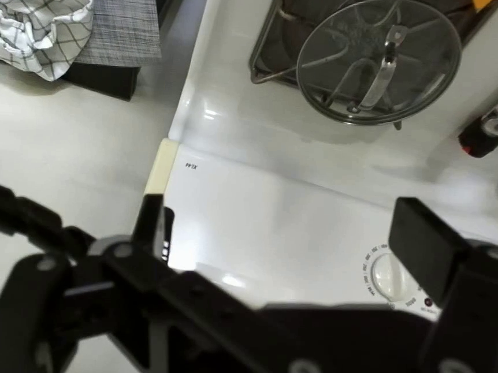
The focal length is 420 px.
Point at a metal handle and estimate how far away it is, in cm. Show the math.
Position in the image: (398, 31)
Edge pixels: (368, 109), (401, 25)
Size in pixels = √((401 − 368)² + (109 − 25)²) = 90 px
Real size ≈ 9.8 cm
Depth = focal length × real size / size in pixels = 420 × 9.8 / 90 = 45.7 cm
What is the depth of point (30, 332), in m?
0.084
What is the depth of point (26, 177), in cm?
75.5
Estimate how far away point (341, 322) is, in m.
0.091
